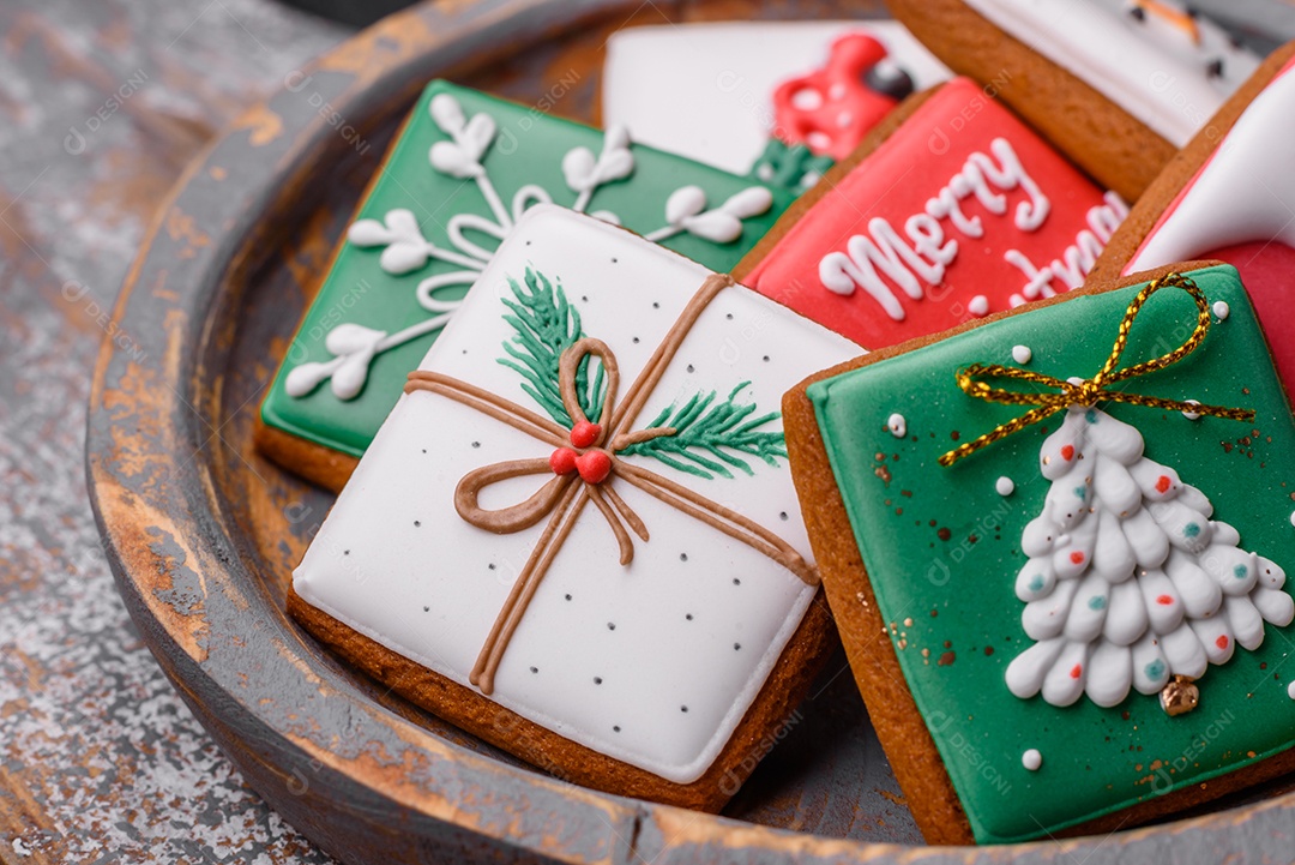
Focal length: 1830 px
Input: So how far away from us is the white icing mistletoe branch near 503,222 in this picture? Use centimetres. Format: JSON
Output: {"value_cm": 27.8}
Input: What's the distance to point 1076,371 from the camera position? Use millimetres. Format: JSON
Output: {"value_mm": 230}
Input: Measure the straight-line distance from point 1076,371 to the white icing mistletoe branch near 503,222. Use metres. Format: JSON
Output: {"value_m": 0.093}
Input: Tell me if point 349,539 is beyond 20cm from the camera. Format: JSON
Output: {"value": true}
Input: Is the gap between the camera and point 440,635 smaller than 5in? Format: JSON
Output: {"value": false}
